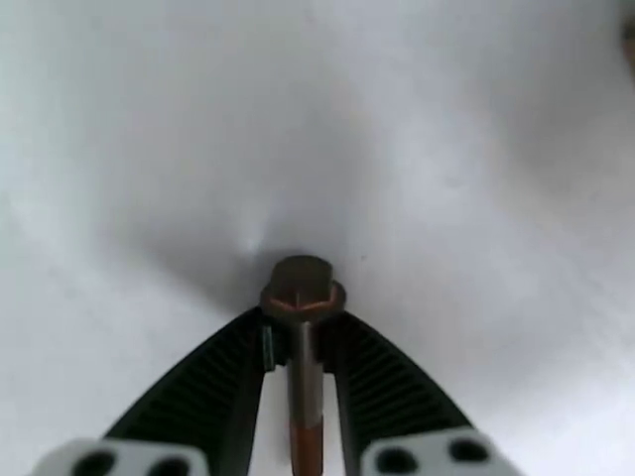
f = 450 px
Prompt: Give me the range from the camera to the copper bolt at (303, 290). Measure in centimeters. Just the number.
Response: 11.0

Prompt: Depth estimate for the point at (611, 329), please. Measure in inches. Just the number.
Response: 5.2

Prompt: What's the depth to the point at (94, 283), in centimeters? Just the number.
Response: 11.3

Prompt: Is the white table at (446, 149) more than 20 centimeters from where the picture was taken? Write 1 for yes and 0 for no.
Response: 0

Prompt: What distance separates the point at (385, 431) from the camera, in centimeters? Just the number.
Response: 8.4

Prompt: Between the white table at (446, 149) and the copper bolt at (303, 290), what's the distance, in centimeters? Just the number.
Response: 4.9

